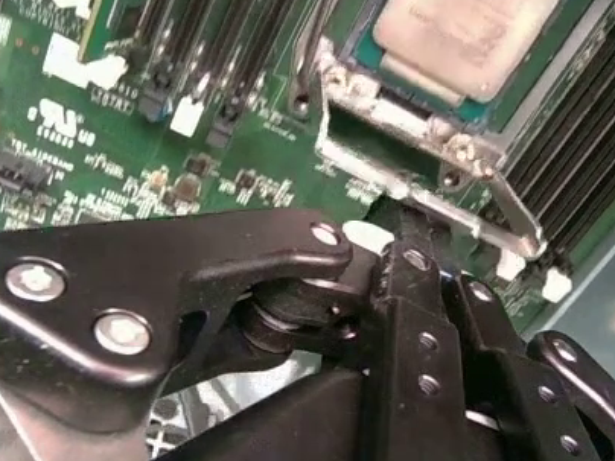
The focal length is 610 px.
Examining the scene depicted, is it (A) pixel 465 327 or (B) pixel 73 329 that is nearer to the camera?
(B) pixel 73 329

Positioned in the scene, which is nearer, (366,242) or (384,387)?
(384,387)

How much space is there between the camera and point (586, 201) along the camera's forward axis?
0.667 feet

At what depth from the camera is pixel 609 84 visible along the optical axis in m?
0.183

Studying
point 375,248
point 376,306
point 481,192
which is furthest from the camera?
point 481,192

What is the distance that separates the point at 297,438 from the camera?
7.1cm

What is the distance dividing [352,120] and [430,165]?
1.21 inches

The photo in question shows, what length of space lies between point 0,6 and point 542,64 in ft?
0.523

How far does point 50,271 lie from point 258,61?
0.405 ft

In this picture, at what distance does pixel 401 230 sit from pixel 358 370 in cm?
5.2

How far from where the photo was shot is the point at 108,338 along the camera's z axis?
0.069 meters

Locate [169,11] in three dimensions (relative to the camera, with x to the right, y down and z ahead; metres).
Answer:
(-0.038, -0.061, 0.176)

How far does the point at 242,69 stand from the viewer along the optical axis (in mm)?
185

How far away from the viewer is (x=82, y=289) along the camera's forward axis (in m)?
0.074

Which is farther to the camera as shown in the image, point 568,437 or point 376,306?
point 376,306

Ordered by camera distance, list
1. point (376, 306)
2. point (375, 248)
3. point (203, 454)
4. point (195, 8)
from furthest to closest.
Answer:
1. point (195, 8)
2. point (375, 248)
3. point (376, 306)
4. point (203, 454)

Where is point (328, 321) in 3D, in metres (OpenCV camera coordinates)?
(0.004, 0.017, 0.114)

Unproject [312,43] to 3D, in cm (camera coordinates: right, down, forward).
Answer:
(0.2, -5.5, 18.0)

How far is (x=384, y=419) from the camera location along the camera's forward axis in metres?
0.071

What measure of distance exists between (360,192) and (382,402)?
13.7 centimetres

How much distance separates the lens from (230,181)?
20.6 centimetres

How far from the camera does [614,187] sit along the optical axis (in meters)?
0.200
